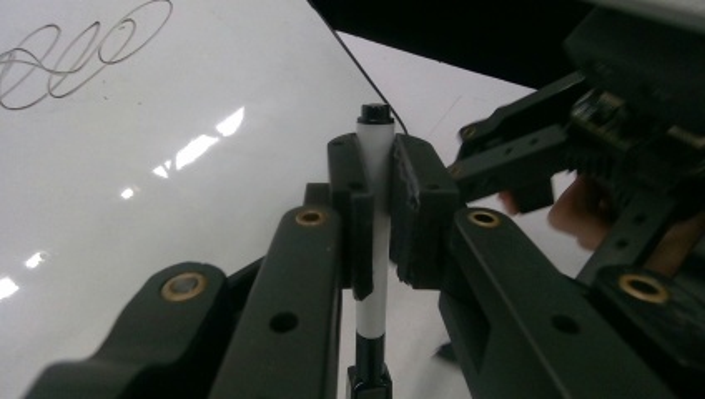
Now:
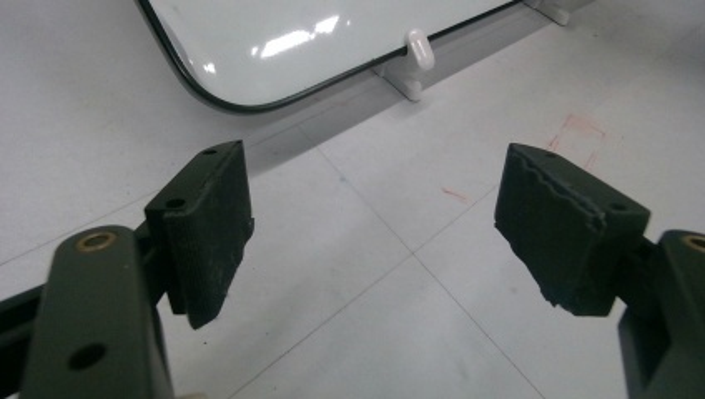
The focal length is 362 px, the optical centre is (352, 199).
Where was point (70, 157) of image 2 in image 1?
out of view
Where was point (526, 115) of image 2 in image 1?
out of view
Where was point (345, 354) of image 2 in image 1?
out of view
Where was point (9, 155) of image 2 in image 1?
out of view
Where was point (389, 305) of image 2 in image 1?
out of view
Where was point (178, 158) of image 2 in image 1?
out of view
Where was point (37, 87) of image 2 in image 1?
out of view
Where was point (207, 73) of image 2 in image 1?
out of view
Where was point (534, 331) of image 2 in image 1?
out of view
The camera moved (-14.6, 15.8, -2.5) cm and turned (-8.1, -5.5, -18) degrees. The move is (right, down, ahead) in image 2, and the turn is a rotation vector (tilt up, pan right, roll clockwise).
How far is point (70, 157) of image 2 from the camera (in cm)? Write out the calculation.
In image 1: out of view, so can't triangulate
Estimated depth ≈ 16.7 cm
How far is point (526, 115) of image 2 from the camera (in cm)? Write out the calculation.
In image 1: out of view, so can't triangulate
Estimated depth ≈ 22.5 cm
